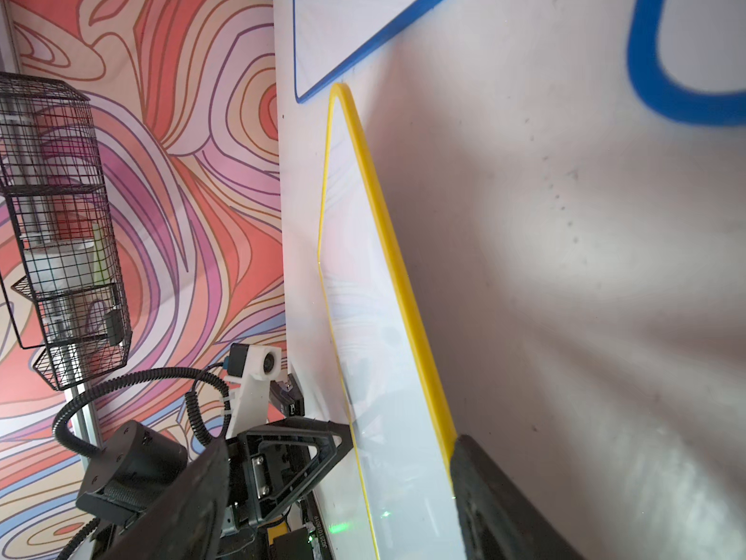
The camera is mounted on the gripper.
Is the blue-rimmed board at [346, 21] inside 160 mm of the manipulator's finger tips?

no

